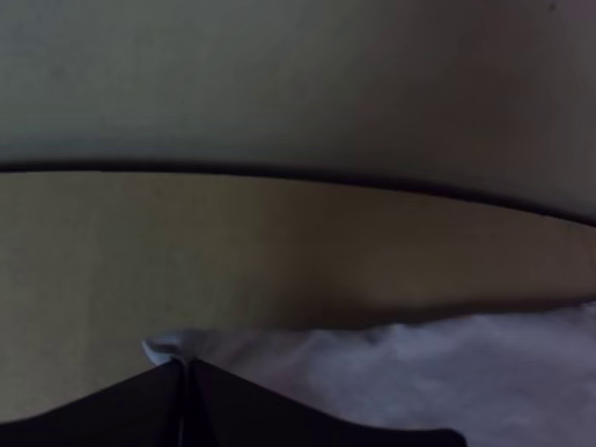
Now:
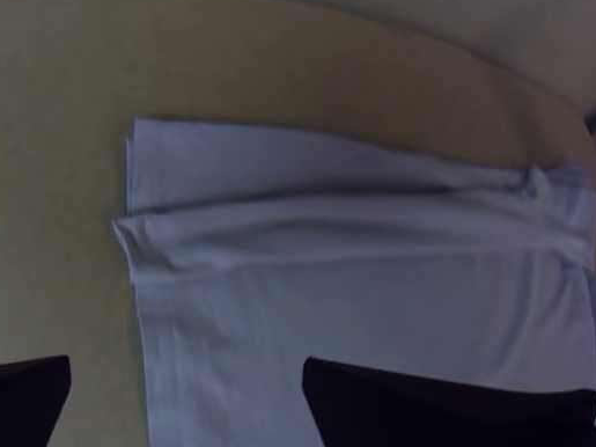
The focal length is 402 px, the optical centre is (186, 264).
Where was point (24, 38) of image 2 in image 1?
[11, 310]
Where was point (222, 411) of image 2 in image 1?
out of view
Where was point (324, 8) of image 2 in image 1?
[505, 199]
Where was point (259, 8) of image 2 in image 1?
[421, 229]
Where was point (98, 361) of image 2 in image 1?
out of view
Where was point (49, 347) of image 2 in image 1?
out of view
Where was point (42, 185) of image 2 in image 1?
out of view
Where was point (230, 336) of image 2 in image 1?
out of view
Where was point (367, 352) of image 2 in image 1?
out of view
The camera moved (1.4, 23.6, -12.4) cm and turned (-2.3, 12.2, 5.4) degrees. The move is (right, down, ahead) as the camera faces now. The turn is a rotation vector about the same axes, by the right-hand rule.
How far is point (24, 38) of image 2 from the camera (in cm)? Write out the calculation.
Same point in image 1: (11, 310)
Lens distortion: too large to triangulate
Estimated depth ~ 30.4 cm
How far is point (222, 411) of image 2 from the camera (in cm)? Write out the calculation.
Same point in image 1: out of view, so can't triangulate
Estimated depth ~ 23.9 cm
